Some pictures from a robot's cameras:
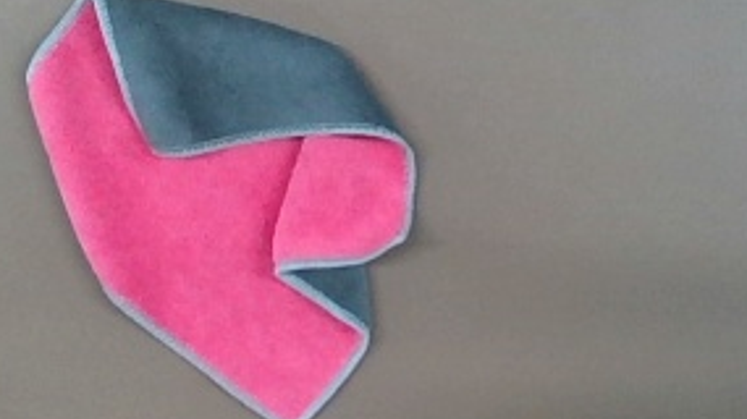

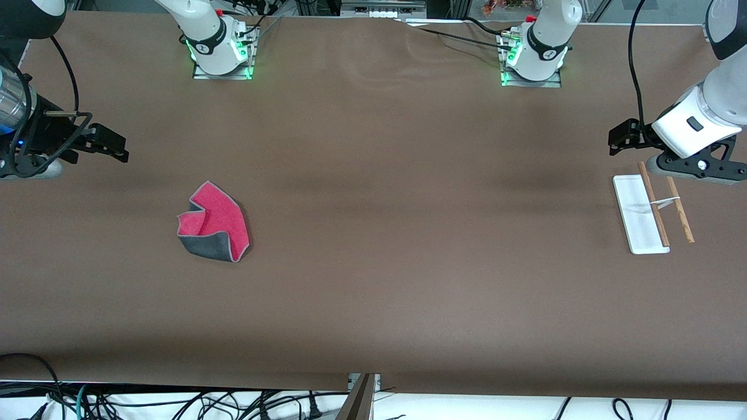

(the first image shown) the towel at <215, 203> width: 223 mm
